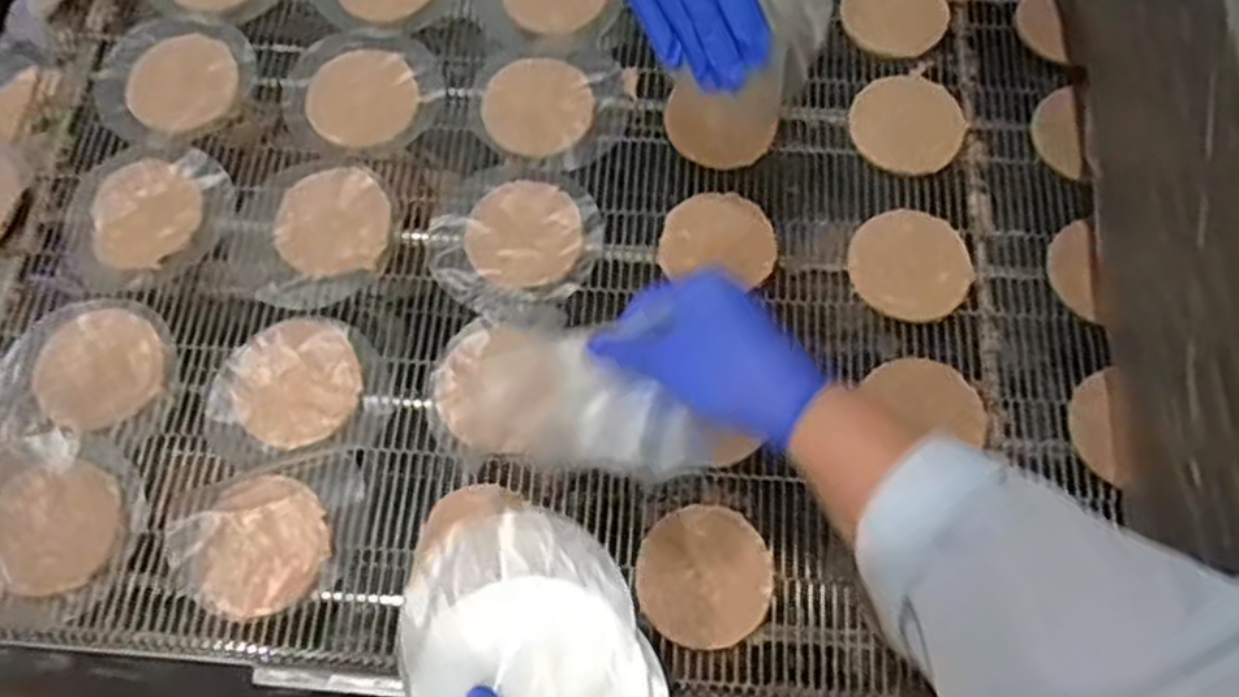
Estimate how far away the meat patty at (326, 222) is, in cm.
66.5
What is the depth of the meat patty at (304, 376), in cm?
61.7
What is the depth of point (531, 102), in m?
0.704
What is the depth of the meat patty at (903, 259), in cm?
64.8
